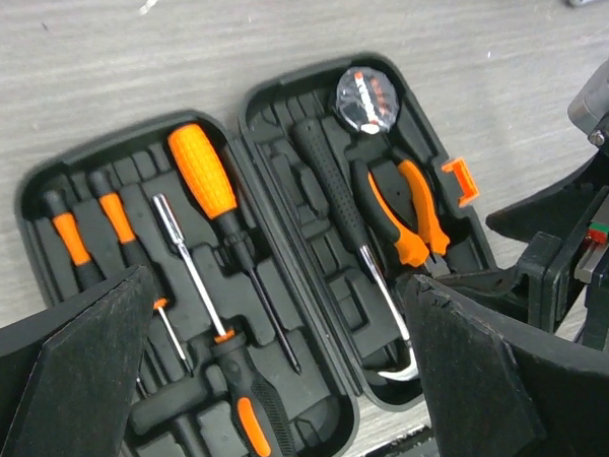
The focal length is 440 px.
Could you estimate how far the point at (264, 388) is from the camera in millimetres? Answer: 280
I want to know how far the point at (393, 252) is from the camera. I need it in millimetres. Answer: 344
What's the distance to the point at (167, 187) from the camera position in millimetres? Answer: 293
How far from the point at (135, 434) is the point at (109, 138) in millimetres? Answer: 184
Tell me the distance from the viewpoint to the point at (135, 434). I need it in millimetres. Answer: 262
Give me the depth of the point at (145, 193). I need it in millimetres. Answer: 287
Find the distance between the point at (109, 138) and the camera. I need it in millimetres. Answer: 274
